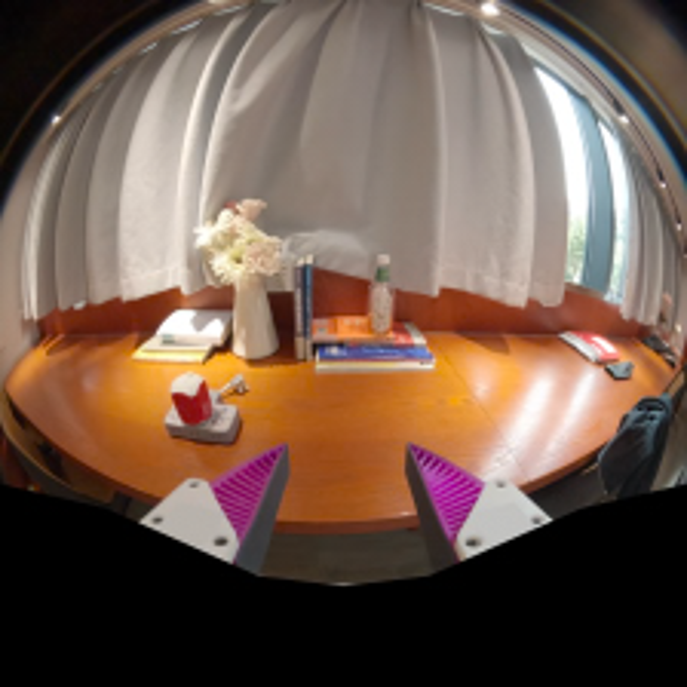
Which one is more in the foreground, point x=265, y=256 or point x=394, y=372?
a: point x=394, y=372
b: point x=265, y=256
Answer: b: point x=265, y=256
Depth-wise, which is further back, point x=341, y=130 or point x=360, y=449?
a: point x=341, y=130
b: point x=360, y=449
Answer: a: point x=341, y=130
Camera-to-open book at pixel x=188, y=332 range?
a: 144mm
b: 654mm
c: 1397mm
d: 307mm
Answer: b: 654mm
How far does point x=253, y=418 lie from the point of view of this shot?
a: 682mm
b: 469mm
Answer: b: 469mm
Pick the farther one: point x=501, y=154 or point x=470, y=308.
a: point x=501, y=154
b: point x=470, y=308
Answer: b: point x=470, y=308
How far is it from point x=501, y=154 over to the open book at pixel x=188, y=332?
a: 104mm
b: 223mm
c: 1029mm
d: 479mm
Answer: c: 1029mm
